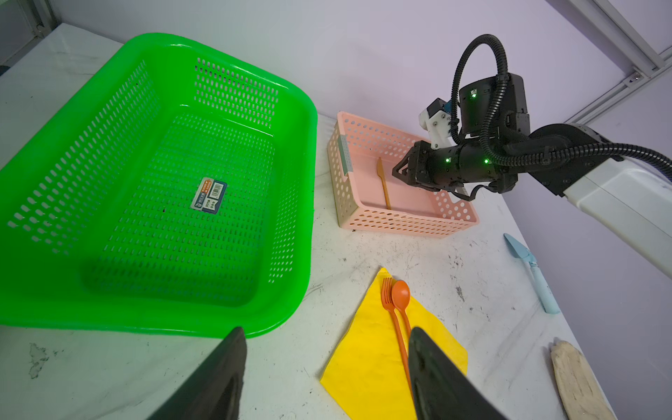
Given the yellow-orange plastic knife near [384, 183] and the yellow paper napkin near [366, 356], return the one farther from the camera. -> The yellow-orange plastic knife
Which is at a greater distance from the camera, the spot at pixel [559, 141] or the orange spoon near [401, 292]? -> The orange spoon near [401, 292]
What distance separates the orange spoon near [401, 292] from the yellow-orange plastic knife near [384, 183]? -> 23.1 centimetres
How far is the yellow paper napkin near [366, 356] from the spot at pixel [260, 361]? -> 14.5 centimetres
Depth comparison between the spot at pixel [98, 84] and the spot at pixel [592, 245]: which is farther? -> The spot at pixel [592, 245]
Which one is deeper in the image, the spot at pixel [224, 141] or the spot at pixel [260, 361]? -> The spot at pixel [224, 141]
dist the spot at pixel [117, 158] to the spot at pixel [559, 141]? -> 50.5 centimetres
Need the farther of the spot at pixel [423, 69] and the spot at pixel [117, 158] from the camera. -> The spot at pixel [423, 69]
